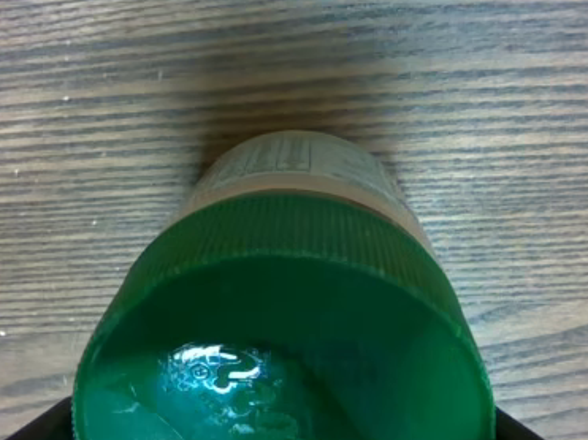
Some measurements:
Tell me how far into the scene the spot at (57, 122) sits, measured from the camera. Reply in plain English.
The depth is 147 mm.
Tell me how far into the scene the spot at (382, 371) sits, measured from the camera. Reply in plain English.
The depth is 70 mm.
Tell me how far into the scene the spot at (7, 374) sits, measured from the camera. Reply in plain English.
The depth is 179 mm.
Tell me how far into the scene the spot at (517, 380) sits, measured from the camera. Reply in plain English.
The depth is 172 mm.
Tell me how far into the scene the spot at (61, 162) sits, measured from the camera. Reply in plain English.
The depth is 151 mm.
Tell me how far into the scene the spot at (343, 211) sits, measured from the camera. Reply in plain English.
The depth is 80 mm.
Next, the distance between the spot at (517, 380) and the spot at (195, 79). Reply in plain English.
About 141 mm, straight-line.
What's the camera depth reading for the spot at (195, 79)? Reply in plain English.
That's 141 mm.
